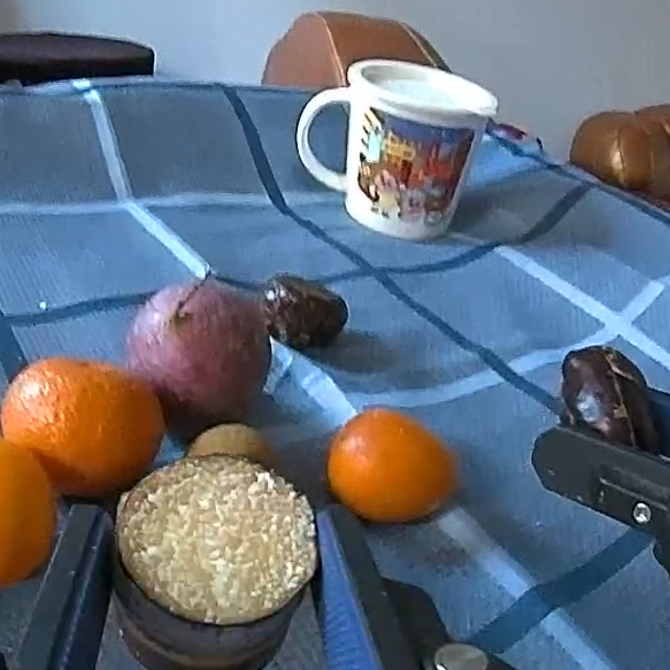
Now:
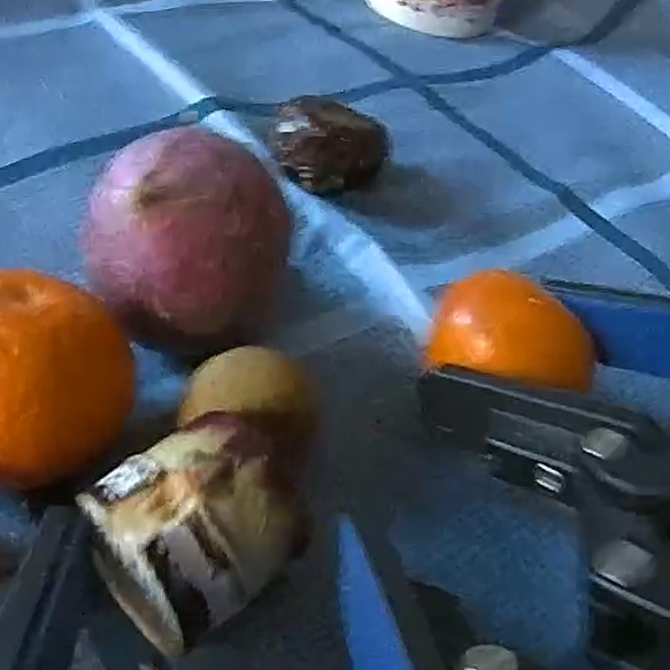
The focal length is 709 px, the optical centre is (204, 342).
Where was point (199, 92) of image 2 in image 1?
[205, 269]
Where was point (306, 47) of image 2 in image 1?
[292, 242]
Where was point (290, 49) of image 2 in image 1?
[279, 243]
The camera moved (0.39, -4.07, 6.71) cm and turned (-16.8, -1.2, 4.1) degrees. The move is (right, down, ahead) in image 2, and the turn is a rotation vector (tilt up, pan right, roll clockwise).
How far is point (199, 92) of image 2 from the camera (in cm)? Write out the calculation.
In image 1: (205, 269)
Lens distortion: too large to triangulate
Depth ≈ 24.8 cm
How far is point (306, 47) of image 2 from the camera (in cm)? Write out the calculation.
In image 1: (292, 242)
Lens distortion: too large to triangulate
Depth ≈ 30.1 cm
